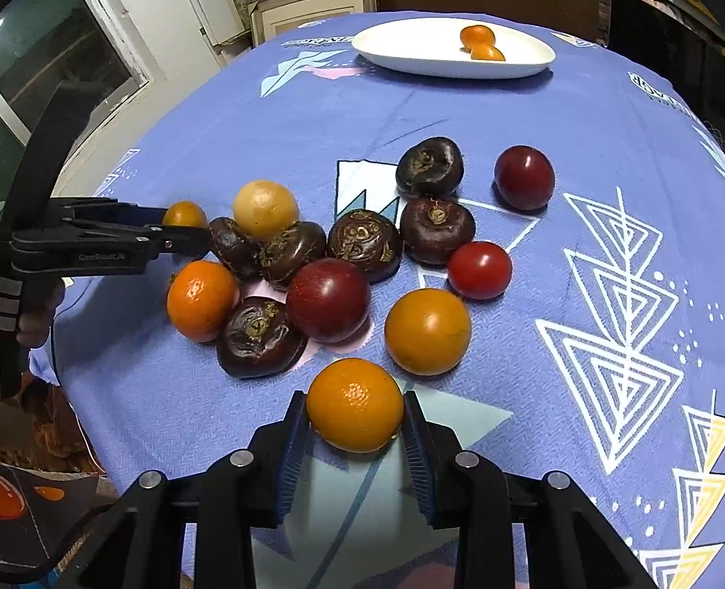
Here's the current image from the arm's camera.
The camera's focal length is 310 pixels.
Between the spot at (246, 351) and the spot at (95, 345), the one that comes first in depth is the spot at (246, 351).
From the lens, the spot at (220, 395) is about 15 cm away.
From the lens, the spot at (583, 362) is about 12 cm away.
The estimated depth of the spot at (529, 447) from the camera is 11 cm.
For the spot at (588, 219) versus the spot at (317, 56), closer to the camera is the spot at (588, 219).
